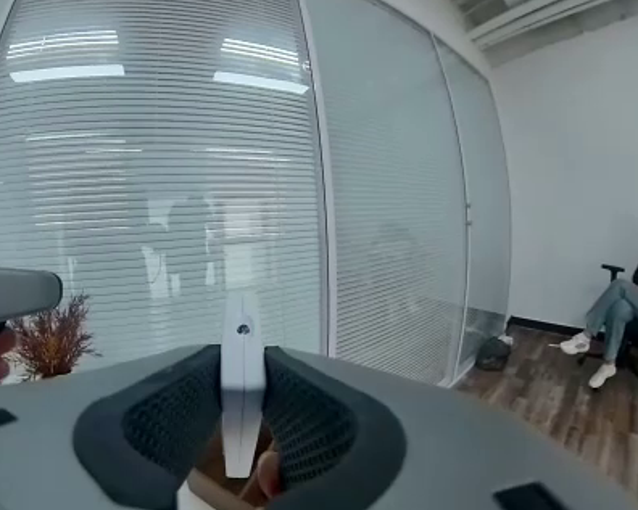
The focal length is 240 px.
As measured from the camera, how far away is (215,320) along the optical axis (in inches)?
25.61

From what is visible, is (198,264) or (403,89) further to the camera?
(403,89)

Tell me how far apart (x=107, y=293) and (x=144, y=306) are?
10.6 centimetres

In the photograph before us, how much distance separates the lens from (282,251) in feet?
2.498

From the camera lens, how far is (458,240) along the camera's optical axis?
1.379 metres

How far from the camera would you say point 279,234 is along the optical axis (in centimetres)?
74.9

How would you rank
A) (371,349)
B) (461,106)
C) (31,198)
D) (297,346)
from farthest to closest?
1. (461,106)
2. (371,349)
3. (297,346)
4. (31,198)

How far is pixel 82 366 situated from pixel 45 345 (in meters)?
0.226

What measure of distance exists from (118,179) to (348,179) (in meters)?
0.747

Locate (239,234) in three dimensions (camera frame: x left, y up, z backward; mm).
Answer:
(228, 59, -673)

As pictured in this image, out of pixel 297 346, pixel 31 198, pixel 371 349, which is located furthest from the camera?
pixel 371 349

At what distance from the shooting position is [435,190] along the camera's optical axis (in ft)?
3.976

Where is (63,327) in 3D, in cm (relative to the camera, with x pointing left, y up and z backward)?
(50.5, -17.2, -31.6)

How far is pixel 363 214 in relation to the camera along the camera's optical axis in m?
0.924

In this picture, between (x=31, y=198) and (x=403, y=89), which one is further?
(x=403, y=89)

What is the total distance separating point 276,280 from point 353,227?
0.346 metres

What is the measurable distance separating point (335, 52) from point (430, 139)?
2.144 feet

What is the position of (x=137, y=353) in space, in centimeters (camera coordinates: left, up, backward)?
(47.2, -28.8, -52.2)

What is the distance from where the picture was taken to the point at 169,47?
47.8 cm

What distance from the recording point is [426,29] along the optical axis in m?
1.230

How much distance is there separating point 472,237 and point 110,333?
72.59 inches

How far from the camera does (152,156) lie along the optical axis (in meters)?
0.504

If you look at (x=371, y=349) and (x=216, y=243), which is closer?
(x=216, y=243)
